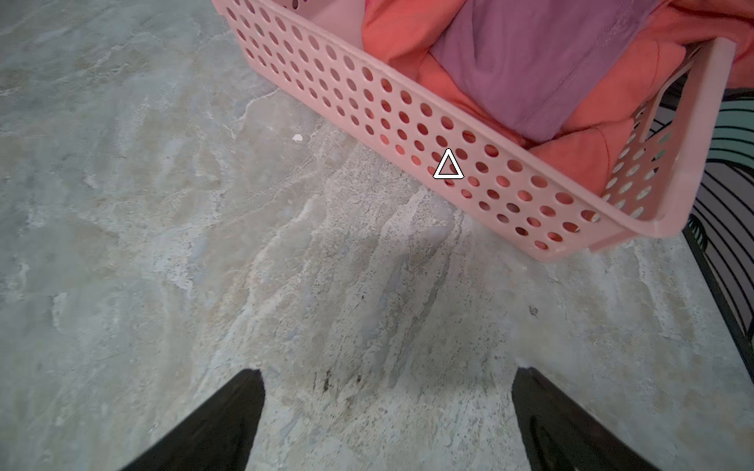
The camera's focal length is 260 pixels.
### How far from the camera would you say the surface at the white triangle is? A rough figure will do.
0.18 m

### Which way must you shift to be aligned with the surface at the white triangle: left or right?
right

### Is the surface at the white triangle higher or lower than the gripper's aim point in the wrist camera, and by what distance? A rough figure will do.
0.05 m up

